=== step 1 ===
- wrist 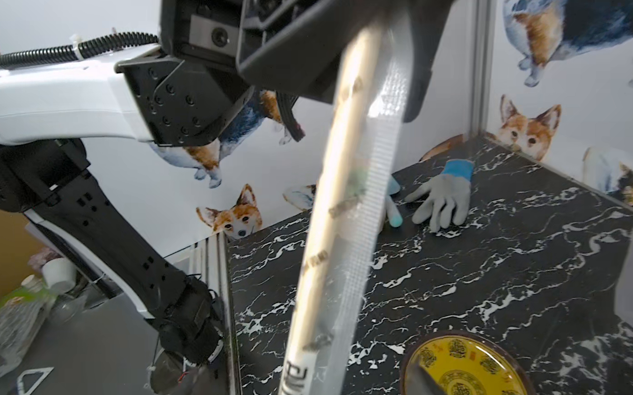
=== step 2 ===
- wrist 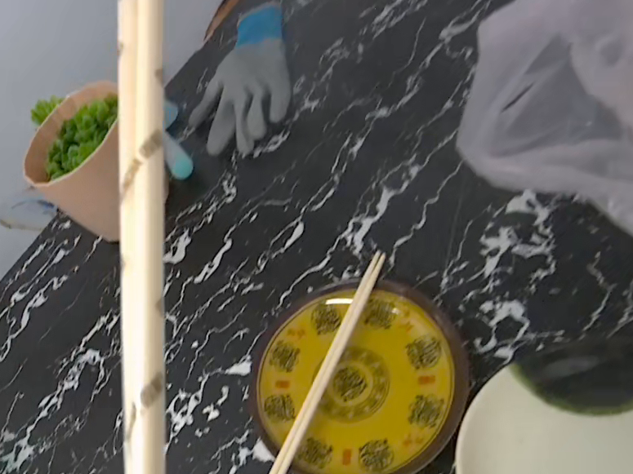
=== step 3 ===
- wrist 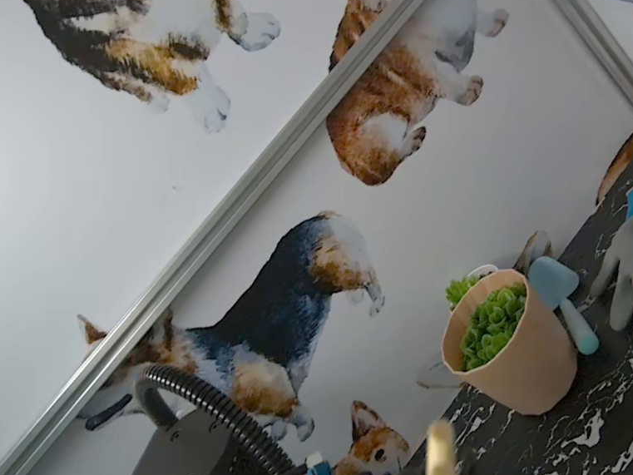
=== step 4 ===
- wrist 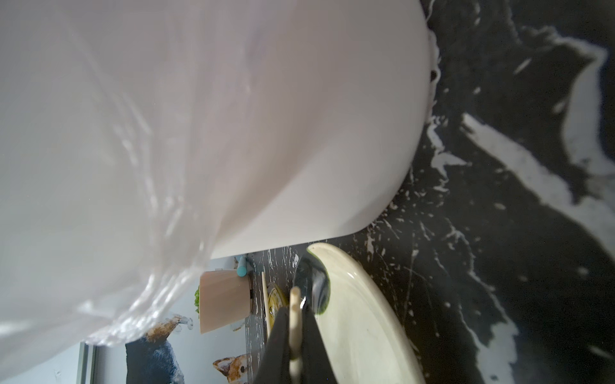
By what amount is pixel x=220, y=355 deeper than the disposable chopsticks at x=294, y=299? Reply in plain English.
About 0.599 meters further away.
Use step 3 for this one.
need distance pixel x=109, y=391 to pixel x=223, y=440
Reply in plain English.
Just about 0.526 meters.
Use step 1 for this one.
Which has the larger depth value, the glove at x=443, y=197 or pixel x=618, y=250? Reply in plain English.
The glove at x=443, y=197 is more distant.
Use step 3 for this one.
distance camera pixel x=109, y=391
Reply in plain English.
It's roughly 0.778 meters from the lens.
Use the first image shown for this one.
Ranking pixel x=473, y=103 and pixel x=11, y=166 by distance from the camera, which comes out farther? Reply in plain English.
Pixel x=473, y=103 is deeper.
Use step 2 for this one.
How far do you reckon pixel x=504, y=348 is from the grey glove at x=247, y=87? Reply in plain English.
Roughly 0.372 meters.
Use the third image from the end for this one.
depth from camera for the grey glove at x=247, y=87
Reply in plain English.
Roughly 0.628 meters from the viewpoint.
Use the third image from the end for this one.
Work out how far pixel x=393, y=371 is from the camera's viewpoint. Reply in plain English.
It's roughly 0.414 meters from the lens.
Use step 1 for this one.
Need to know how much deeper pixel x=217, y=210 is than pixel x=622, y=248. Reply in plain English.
0.276 meters farther.
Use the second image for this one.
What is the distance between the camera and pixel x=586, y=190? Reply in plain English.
I'd say 0.271 meters.
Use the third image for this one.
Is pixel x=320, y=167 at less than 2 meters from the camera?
yep
